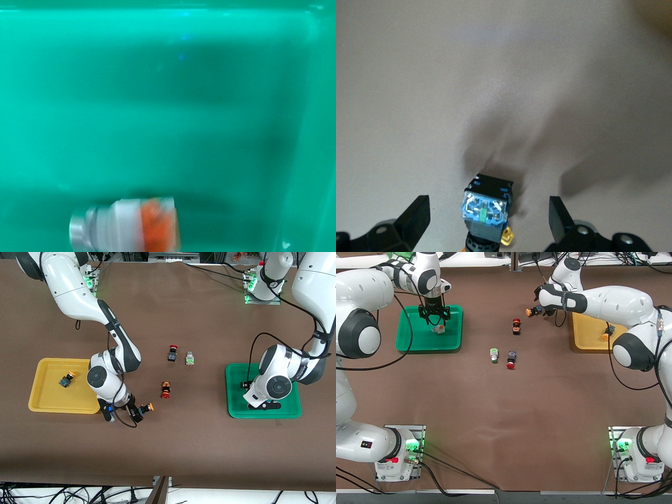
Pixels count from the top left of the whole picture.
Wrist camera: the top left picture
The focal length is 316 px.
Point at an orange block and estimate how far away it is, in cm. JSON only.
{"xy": [133, 231], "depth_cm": 20.0}
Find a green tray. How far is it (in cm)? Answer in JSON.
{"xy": [116, 85], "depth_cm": 18.0}
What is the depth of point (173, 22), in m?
0.160
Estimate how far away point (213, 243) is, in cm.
21.7
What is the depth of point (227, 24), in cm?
15.6
